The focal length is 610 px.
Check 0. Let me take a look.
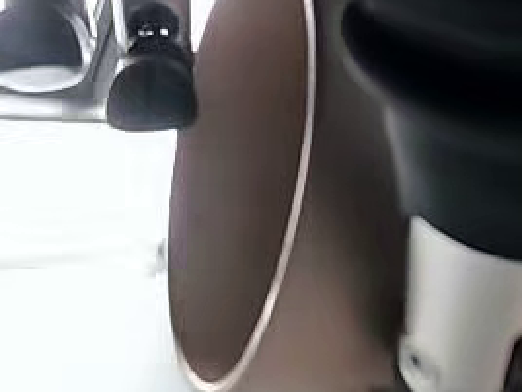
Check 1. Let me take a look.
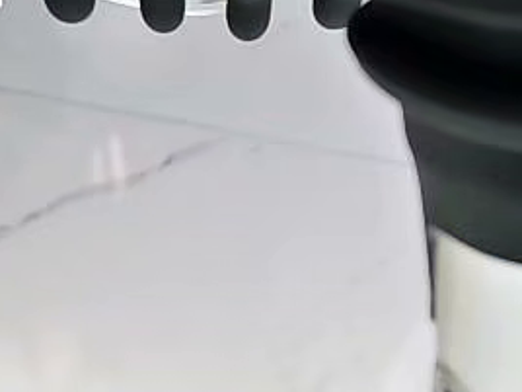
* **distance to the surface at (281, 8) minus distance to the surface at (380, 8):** 0.461 m
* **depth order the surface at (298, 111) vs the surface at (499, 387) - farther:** the surface at (298, 111)
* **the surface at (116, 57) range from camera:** 0.524 m
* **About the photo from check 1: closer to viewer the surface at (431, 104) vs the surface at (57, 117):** the surface at (431, 104)
